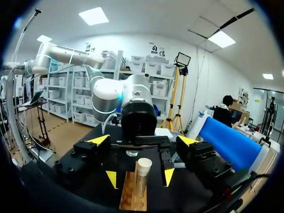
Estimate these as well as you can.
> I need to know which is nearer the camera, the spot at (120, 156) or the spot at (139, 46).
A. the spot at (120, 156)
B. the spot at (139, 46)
A
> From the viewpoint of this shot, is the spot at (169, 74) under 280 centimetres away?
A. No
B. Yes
B
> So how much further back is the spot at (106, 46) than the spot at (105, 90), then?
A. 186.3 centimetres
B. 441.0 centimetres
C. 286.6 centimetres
A
